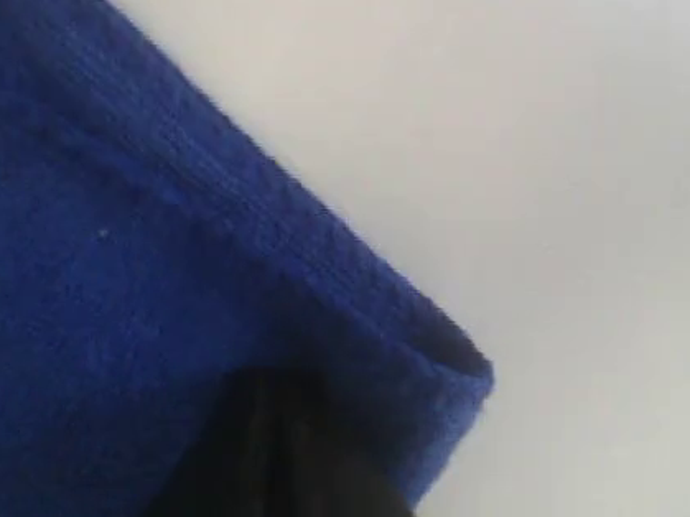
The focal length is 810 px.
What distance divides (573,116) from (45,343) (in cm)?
8.3

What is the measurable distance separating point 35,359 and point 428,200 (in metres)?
0.060

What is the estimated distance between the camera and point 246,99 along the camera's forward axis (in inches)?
4.31

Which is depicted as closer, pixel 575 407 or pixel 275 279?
pixel 275 279

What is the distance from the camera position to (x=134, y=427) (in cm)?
11.4

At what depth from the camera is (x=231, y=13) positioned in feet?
0.349

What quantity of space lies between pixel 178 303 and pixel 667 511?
9.6 centimetres

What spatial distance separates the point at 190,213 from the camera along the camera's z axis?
0.107 metres

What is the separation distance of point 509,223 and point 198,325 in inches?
1.96

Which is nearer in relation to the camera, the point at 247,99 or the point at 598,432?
the point at 247,99

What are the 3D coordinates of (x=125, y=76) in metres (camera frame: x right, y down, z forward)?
(-0.028, -0.023, 0.102)

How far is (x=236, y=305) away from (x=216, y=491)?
33 mm

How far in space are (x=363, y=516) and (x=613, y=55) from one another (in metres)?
0.080

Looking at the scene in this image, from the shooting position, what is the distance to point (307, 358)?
117 millimetres

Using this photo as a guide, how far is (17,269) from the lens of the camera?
104 millimetres

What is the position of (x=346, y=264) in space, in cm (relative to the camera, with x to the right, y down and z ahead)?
(0.0, 0.1, 11.8)

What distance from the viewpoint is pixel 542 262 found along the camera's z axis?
130 millimetres

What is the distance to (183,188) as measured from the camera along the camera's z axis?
107 mm

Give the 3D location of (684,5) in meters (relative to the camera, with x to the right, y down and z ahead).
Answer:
(0.051, -0.038, 0.126)

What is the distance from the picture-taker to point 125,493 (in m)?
0.116

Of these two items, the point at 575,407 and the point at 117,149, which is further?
the point at 575,407
